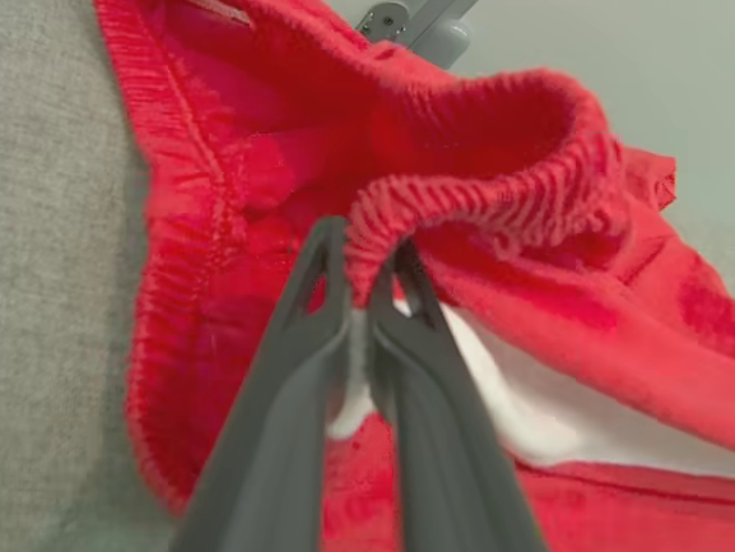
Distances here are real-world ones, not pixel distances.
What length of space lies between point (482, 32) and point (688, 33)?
0.187 metres

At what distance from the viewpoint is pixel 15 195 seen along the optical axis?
0.415 ft

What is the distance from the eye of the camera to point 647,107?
63.1 cm

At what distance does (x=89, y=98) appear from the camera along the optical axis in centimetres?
15.1

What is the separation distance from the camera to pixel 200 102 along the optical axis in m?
0.166

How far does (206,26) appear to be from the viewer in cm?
16.9

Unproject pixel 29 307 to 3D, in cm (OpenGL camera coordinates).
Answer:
(-6.5, -0.6, -11.8)

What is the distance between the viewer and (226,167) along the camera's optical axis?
0.525ft

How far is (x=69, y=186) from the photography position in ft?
0.444

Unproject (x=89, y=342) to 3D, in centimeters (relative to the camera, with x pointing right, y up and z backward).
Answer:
(-5.5, -1.3, -12.2)

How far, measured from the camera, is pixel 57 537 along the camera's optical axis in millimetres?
105

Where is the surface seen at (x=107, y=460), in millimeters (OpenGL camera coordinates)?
(-47, -34, -115)

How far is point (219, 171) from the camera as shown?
0.520 feet
